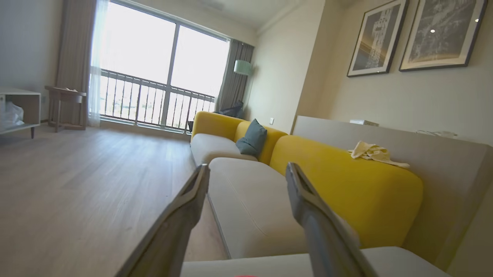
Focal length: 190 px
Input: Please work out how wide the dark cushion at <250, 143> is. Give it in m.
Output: 0.319 m
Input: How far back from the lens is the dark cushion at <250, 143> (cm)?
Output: 187.2 cm
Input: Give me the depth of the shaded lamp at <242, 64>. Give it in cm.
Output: 328.7 cm
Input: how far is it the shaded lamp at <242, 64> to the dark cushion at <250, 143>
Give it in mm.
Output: 1934 mm
